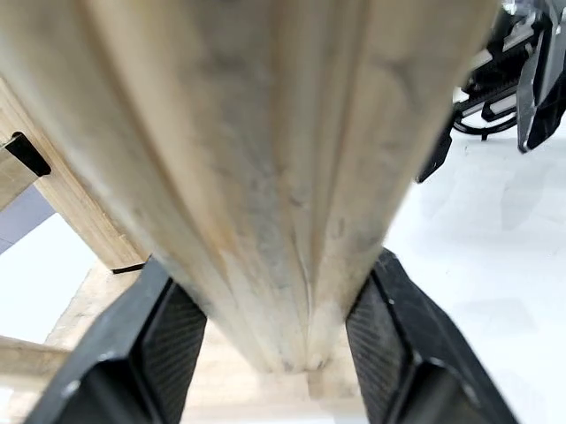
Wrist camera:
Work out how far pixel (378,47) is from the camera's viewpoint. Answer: From the lens, pixel (378,47) is about 3.2 cm away.
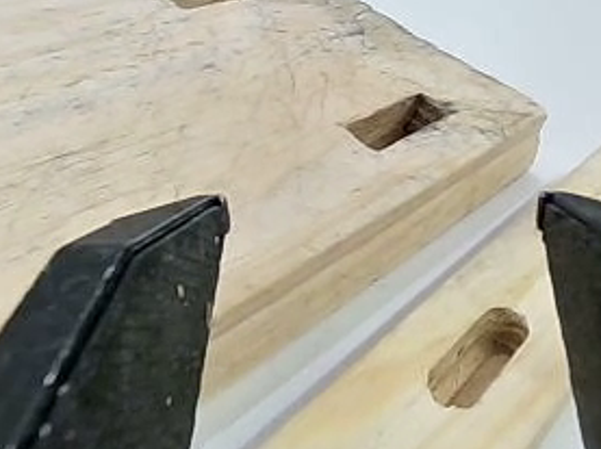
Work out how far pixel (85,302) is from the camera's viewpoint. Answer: From the lens, pixel (85,302) is about 7.0 cm away.
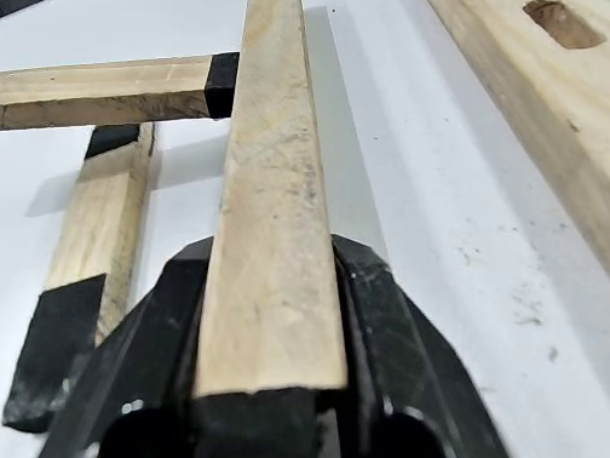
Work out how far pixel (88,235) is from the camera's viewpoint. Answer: From the lens, pixel (88,235) is about 11.9 cm away.
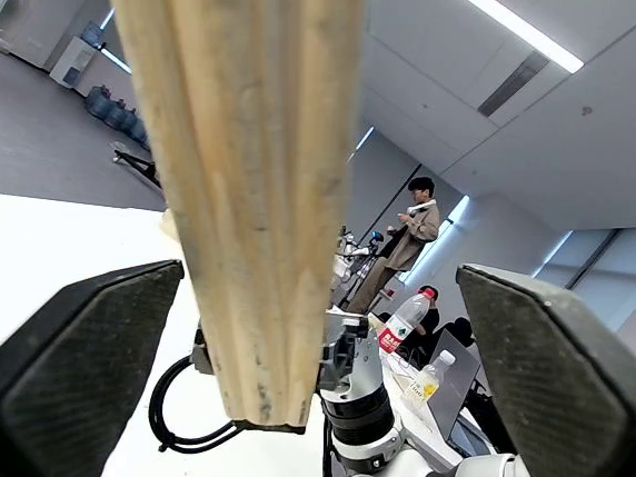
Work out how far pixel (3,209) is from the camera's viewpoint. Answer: From the lens, pixel (3,209) is about 53.3 cm away.
